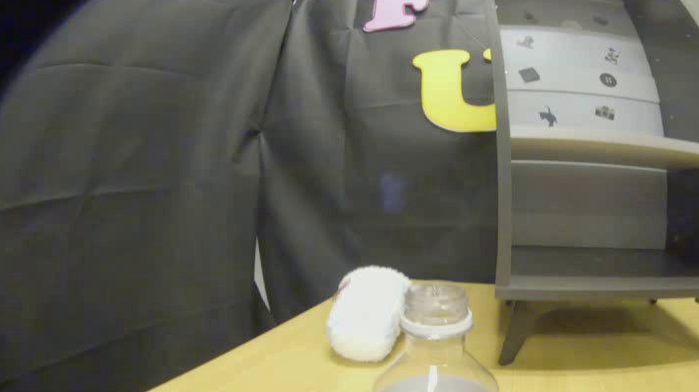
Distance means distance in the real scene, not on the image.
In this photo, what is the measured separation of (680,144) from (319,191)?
977mm

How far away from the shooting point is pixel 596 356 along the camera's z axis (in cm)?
30.7

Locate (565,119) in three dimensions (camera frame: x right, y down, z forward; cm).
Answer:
(45.2, -21.7, 56.4)

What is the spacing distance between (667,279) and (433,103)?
2.656 feet

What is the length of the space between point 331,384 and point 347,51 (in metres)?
1.13

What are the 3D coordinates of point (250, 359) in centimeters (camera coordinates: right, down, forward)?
(-19.0, 30.2, 46.1)

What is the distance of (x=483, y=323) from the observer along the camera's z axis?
525 mm

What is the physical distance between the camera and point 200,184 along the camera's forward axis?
91.8 centimetres

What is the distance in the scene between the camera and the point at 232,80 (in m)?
1.03

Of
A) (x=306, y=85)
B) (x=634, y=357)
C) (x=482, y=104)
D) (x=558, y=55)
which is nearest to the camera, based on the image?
(x=634, y=357)

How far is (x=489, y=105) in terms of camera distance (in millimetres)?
823

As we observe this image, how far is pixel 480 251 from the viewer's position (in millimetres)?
832

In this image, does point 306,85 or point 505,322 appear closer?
point 505,322

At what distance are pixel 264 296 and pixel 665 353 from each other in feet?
4.12

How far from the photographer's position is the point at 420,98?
927mm

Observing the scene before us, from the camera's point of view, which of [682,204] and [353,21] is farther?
[353,21]

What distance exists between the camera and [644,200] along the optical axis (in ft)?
1.49
